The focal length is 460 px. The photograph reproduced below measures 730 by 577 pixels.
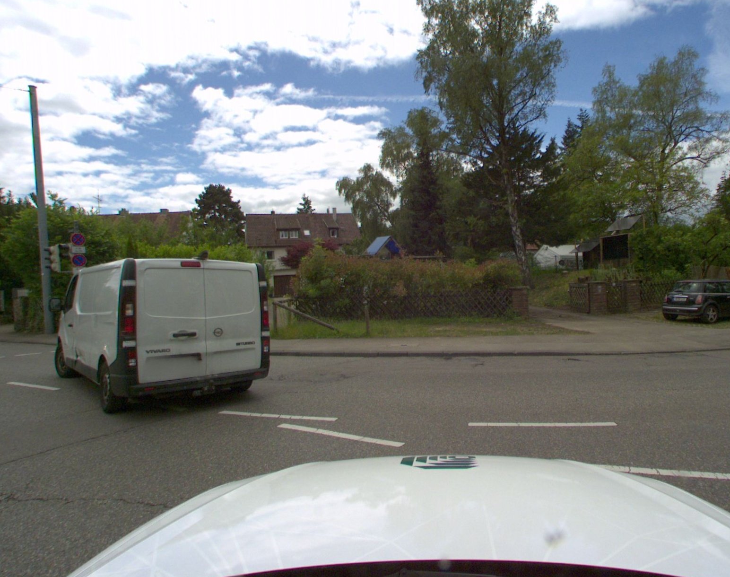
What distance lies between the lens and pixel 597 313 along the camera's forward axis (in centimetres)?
1596

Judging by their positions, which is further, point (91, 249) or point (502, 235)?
point (502, 235)

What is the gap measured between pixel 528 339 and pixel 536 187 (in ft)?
53.1

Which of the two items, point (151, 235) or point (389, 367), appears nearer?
point (389, 367)

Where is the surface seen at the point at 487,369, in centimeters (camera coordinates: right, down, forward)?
(228, 147, 819)

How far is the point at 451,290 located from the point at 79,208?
15166mm

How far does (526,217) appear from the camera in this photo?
21.7m

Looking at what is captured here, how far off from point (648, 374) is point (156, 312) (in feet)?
23.7

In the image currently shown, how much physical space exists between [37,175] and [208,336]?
15.4m

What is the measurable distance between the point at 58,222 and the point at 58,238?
0.54 m

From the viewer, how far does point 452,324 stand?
48.5 ft

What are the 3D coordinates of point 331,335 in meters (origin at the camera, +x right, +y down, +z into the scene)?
(-0.84, 1.29, 13.07)

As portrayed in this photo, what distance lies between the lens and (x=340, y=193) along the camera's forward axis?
41.3 m

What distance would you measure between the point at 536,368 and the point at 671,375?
2.20 meters

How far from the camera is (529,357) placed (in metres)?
9.33

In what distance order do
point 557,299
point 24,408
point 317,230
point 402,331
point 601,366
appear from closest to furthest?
1. point 24,408
2. point 601,366
3. point 402,331
4. point 557,299
5. point 317,230

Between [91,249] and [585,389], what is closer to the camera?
[585,389]

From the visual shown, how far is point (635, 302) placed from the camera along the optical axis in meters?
16.3

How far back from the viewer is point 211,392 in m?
5.82

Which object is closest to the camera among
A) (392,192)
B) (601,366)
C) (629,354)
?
(601,366)

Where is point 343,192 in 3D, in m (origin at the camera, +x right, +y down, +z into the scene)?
(-1.70, -8.57, 42.08)

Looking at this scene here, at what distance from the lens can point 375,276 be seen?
1531cm

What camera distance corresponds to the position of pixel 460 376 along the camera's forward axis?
24.9 ft
